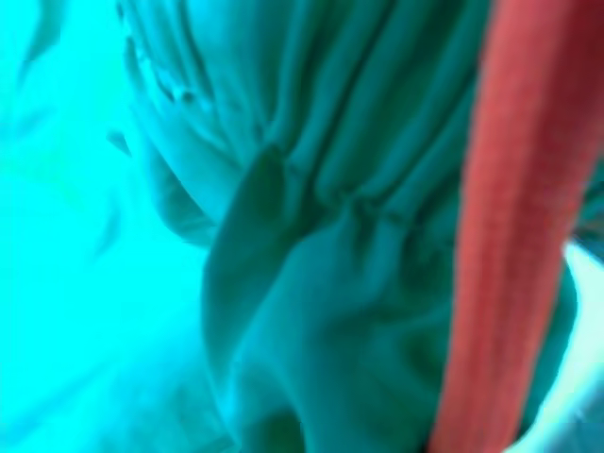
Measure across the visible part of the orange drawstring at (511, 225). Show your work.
Actual size: about 3.7 cm
Endpoints: (460, 218), (569, 234)
Size in the image = sqrt((569 - 460)^2 + (234 - 218)^2) = 110 px
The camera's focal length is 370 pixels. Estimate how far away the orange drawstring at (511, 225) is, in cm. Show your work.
Depth = focal length * actual size / size in the image = 370 * 3.7 / 110 = 12.4 cm
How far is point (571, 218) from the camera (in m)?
0.121
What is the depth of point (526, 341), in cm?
12.7
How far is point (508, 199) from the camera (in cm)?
11.8
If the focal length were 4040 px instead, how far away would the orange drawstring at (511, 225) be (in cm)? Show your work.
Depth = focal length * actual size / size in the image = 4040 * 3.7 / 110 = 135.9 cm
